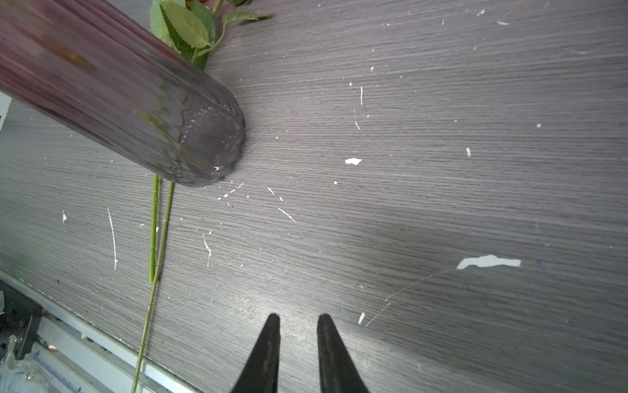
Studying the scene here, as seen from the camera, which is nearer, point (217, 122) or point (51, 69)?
point (51, 69)

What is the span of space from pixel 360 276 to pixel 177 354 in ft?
0.632

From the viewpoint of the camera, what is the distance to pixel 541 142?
14.5 centimetres

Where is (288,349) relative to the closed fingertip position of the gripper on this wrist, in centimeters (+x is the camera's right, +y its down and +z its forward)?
(-0.8, 6.4, 8.4)

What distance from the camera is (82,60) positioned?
13.3cm

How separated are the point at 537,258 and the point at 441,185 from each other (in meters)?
0.067

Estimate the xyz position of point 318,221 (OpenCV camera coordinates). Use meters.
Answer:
(0.015, 0.019, 0.189)

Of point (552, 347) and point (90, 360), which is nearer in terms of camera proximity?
point (552, 347)

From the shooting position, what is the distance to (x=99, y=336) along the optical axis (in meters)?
0.255

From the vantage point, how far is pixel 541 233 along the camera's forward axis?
13.7 cm

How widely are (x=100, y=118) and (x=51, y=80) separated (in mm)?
28

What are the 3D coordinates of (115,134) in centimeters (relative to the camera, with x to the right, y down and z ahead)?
(-13.8, -4.5, 16.4)

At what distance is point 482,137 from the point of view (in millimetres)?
157

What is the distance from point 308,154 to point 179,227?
16.0cm

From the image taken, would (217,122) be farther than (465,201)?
Yes

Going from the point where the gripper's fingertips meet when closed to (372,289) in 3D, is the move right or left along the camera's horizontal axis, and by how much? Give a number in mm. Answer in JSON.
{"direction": "right", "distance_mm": 55}

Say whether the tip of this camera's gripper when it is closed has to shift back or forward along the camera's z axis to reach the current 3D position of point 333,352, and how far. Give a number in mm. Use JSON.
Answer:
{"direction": "back", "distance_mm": 24}

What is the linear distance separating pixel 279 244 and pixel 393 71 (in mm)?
173

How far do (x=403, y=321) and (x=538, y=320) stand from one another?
0.074 m

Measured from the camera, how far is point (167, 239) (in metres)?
0.245

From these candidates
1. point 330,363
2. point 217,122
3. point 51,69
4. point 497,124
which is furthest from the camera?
point 217,122

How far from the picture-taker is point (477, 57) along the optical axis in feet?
0.551

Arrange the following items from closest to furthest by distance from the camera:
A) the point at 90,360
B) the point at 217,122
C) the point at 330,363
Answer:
1. the point at 330,363
2. the point at 217,122
3. the point at 90,360

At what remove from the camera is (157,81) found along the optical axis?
165 millimetres

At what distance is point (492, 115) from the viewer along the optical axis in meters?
0.158

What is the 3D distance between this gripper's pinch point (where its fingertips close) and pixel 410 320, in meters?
0.102

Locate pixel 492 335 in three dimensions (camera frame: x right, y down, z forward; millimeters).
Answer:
(120, 80, 137)
